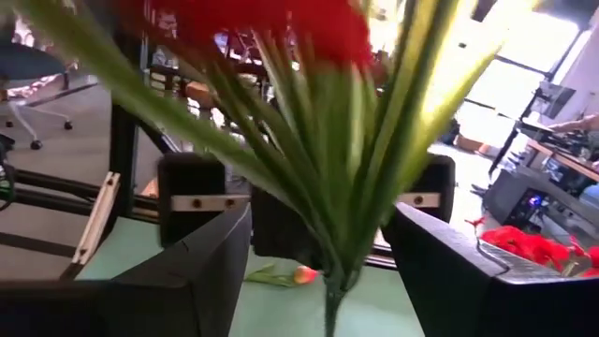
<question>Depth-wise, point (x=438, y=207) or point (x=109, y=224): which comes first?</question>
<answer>point (x=438, y=207)</answer>
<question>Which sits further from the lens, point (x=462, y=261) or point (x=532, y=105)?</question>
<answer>point (x=532, y=105)</answer>
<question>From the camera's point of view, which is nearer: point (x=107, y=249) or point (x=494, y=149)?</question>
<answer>point (x=107, y=249)</answer>
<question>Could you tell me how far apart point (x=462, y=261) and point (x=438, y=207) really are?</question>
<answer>13.8 cm</answer>
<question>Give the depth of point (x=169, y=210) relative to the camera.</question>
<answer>17.9 cm</answer>
